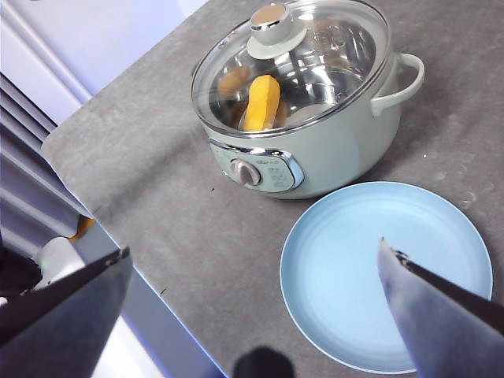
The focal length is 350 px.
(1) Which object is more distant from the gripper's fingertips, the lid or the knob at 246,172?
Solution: the lid
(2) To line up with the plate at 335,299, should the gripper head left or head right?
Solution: right
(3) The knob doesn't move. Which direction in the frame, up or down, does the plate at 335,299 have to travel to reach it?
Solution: up
